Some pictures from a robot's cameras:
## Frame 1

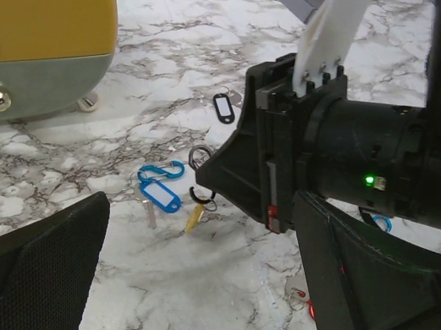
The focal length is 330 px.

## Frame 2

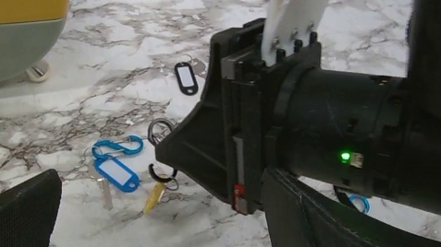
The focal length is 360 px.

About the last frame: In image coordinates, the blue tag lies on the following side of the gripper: left.
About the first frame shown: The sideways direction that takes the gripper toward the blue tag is left.
